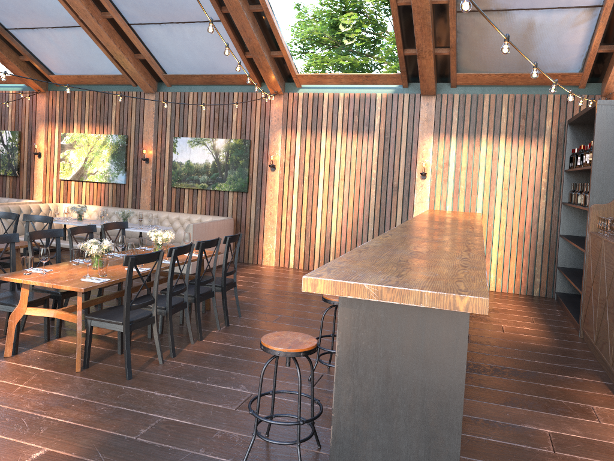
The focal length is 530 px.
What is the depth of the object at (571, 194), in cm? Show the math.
Endpoints: (572, 183), (570, 203)
Real span ≈ 31.3 cm
Apparent span = √((572 − 570)² + (203 − 183)²) = 20 px
Distance from the camera = focal length × real span / apparent span = 530 × 31.3 / 20 = 829.5 cm
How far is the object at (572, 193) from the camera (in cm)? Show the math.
Endpoints: (574, 182), (572, 203)
Real span ≈ 32.3 cm
Apparent span = √((574 − 572)² + (203 − 182)²) = 21 px
Distance from the camera = focal length × real span / apparent span = 530 × 32.3 / 21 = 815.2 cm
